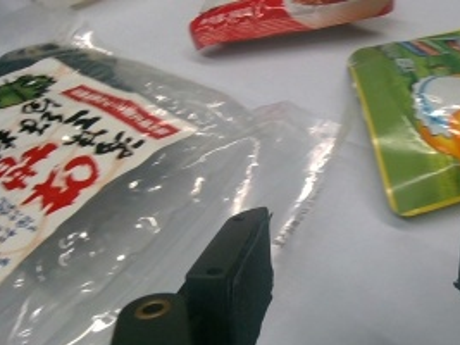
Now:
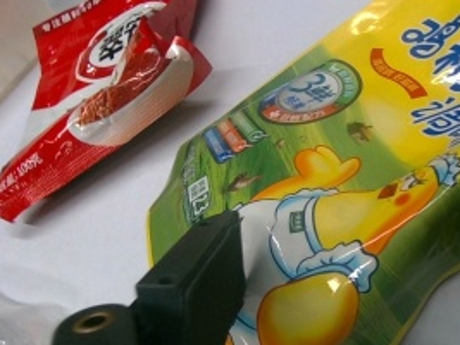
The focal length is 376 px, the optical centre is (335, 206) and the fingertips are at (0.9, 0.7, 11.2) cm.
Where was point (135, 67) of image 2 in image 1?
out of view
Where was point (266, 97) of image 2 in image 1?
[447, 38]
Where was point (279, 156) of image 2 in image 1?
out of view
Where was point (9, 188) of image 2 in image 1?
[217, 23]
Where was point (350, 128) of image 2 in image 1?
out of view
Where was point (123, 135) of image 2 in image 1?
[321, 22]
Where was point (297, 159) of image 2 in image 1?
out of view
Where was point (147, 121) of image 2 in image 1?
[341, 20]
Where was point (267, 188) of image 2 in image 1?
out of view
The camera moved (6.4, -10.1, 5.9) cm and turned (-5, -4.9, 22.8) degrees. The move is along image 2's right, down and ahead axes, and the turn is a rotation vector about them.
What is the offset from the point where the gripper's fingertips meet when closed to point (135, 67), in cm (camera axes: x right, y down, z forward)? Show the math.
Same point in image 1: out of view, so can't triangulate
Depth ~ 18.2 cm
Right of the camera = (x - centre x) * depth / focal length = (135 - 335) * 18.2 / 376 = -9.7 cm
Down from the camera = (y - centre y) * depth / focal length = (67 - 206) * 18.2 / 376 = -6.7 cm
From the fingertips = (right, down, depth) - fingertips = (-9.7, -6.7, 18.2) - (0.9, 0.7, 11.2) = (-10.6, -7.4, 7.0) cm
Would closing now pinch that exact spot? no
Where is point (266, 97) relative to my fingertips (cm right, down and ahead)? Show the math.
Same point in image 1: (447, 38)
Lens distortion: small
Without the rotation = (447, 38) rotated by (5, 4.9, -22.8) degrees = (402, -46)
Disparity in y = -46 - 97 = -143 px
Pixels from centre = -46 - 206 = -252 px
Depth = (focal length * move down - pixels from centre * move ahead) / disparity = (376 * (-10.1) - (-252) * 5.9) / (-143) = (-3797.6 - (-1486.8)) / (-143) = -2310.8 / (-143) = 16.2 cm
Right of the camera = (x - centre x) * depth / focal length = (266 - 335) * 16.2 / 376 = -3.0 cm
Down from the camera = (y - centre y) * depth / focal length = (97 - 206) * 16.2 / 376 = -4.7 cm
From the fingertips = (right, down, depth) - fingertips = (-3.0, -4.7, 16.2) - (0.9, 0.7, 11.2) = (-3.9, -5.4, 5.0) cm
Would closing now pinch that exact spot? no
